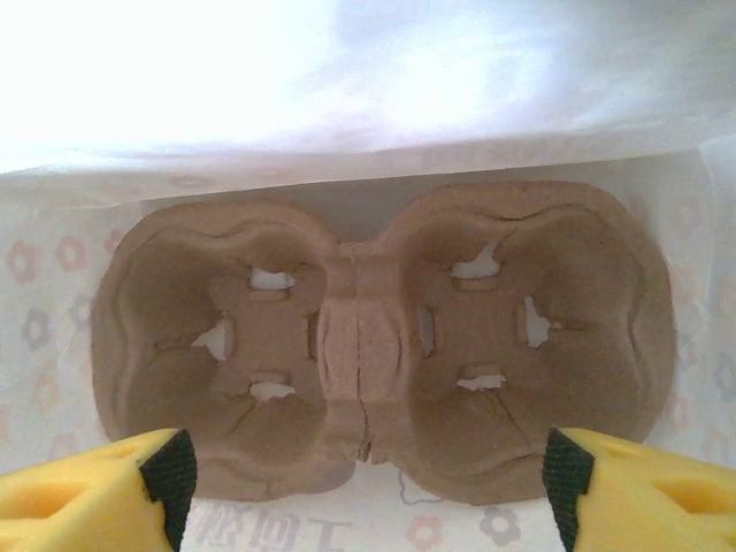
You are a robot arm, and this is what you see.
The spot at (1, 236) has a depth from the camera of 216 millimetres.
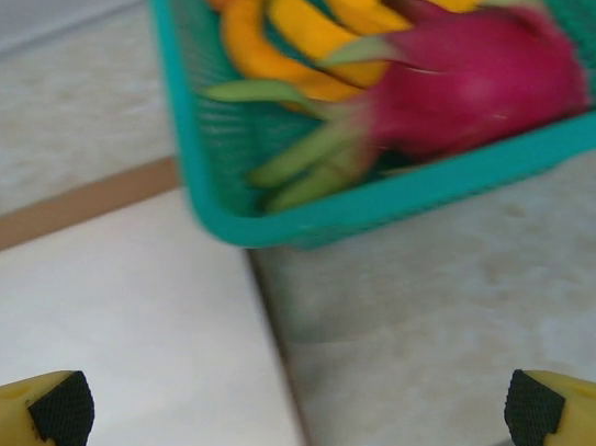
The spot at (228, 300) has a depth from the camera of 284 millimetres.
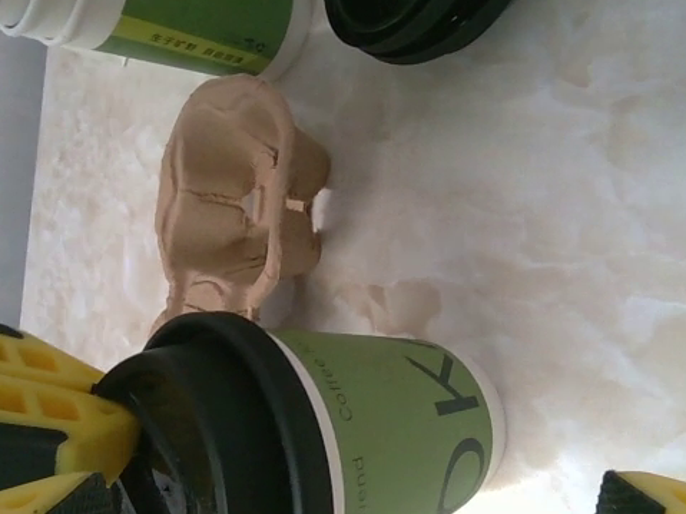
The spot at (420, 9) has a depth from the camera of 190 millimetres.
